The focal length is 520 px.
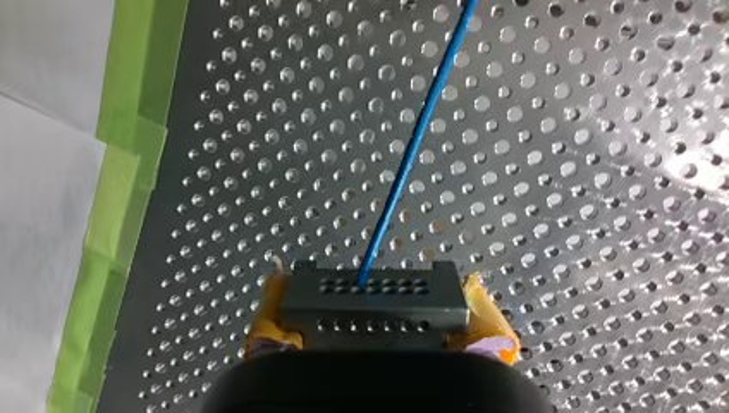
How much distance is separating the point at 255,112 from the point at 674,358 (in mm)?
303

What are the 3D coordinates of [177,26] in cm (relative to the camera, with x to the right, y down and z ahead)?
(-12.1, -12.4, 33.2)

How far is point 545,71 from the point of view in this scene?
11.59 inches

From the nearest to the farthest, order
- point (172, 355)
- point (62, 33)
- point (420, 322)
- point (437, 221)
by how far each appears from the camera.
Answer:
1. point (420, 322)
2. point (437, 221)
3. point (62, 33)
4. point (172, 355)

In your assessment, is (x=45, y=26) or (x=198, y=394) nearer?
(x=45, y=26)

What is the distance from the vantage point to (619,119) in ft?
0.959

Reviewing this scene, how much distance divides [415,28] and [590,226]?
0.156 metres

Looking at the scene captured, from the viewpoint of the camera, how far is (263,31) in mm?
321

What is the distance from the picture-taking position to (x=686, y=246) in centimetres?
30.1

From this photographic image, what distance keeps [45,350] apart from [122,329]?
80 mm

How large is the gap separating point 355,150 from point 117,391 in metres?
0.276

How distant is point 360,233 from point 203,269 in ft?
0.391

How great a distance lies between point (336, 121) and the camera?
32.6 centimetres

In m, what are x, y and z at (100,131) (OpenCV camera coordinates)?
(-0.185, -0.062, 0.362)

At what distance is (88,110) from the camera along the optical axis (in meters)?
0.360

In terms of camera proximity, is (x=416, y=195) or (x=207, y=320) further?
(x=207, y=320)

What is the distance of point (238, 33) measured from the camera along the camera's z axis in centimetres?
32.5

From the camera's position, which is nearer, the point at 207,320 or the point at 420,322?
the point at 420,322

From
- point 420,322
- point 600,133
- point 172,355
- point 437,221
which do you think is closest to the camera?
point 420,322

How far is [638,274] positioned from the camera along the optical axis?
0.310 meters

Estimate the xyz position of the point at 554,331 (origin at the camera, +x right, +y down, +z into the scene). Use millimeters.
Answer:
(119, 70, 329)

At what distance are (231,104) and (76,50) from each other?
0.380 ft

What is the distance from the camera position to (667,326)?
31.6 centimetres
